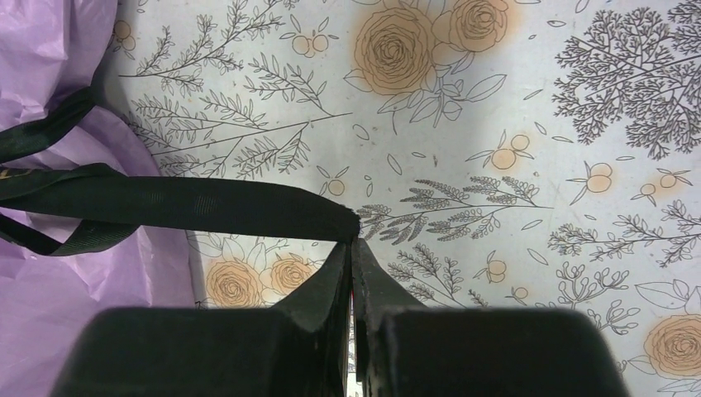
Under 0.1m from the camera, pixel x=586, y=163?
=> no
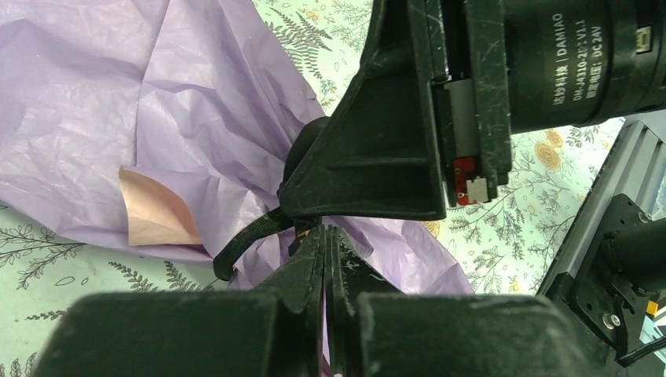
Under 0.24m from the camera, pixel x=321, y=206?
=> yes
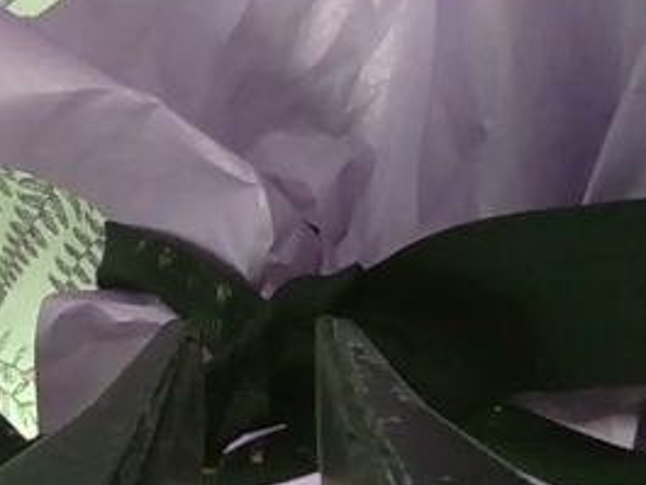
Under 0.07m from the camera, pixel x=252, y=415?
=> no
